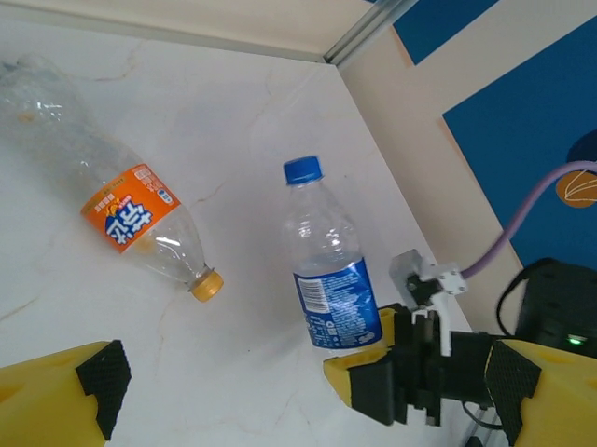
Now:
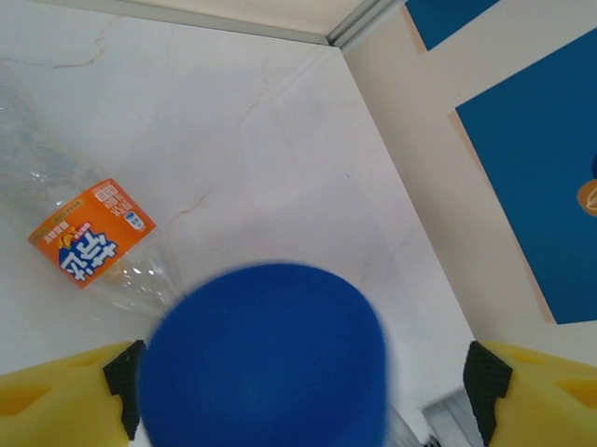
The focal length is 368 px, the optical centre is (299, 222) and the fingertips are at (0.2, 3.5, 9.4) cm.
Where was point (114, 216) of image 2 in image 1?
[149, 191]
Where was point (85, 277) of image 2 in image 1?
[126, 241]
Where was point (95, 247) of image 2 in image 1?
[135, 215]
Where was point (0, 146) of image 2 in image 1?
[62, 137]
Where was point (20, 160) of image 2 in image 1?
[77, 148]
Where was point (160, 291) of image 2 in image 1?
[187, 261]
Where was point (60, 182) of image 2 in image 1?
[106, 165]
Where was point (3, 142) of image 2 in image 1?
[64, 133]
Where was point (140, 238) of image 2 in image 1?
[169, 210]
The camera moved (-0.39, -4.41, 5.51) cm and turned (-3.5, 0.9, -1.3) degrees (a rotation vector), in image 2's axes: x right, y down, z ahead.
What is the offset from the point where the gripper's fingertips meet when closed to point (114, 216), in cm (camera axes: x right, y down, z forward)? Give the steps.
Match in image 1: (149, 191)
Lens distortion: small
Without the rotation = (149, 191) rotated by (3.5, -0.9, 1.3) degrees = (142, 164)
Shift in y = 164 − 216 = -52 px
Pixels from centre = 164 − 222 = -58 px
Depth = (focal length × move down − pixels from centre × move ahead) / shift = (368 × (-4.41) − (-58) × 5.51) / (-52) = (-1622.88 − (-319.58)) / (-52) = -1303.3 / (-52) = 25.1 cm
Right of the camera = (x − centre x) × depth / focal length = (114 − 299) × 25.1 / 368 = -12.6 cm
Down from the camera = (y − centre y) × depth / focal length = (216 − 222) × 25.1 / 368 = -0.4 cm
Offset = (right, down, depth) − fingertips = (-12.6, -0.4, 25.1) − (0.2, 3.5, 9.4) = (-12.8, -3.9, 15.7) cm
Between the fingers? no
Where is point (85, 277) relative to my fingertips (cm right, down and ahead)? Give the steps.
Match in image 1: (126, 241)
Lens distortion: small
Without the rotation = (126, 241) rotated by (3.5, -0.9, 1.3) degrees = (119, 215)
Shift in y = 215 − 277 = -62 px
Pixels from centre = 215 − 222 = -7 px
Depth = (focal length × move down − pixels from centre × move ahead) / shift = (368 × (-4.41) − (-7) × 5.51) / (-62) = (-1622.88 − (-38.57)) / (-62) = -1584.31 / (-62) = 25.6 cm
Right of the camera ≈ -15.1 cm
Down from the camera ≈ 3.9 cm
Offset = (right, down, depth) − fingertips = (-15.1, 3.9, 25.6) − (0.2, 3.5, 9.4) = (-15.3, 0.4, 16.2) cm
Between the fingers? no
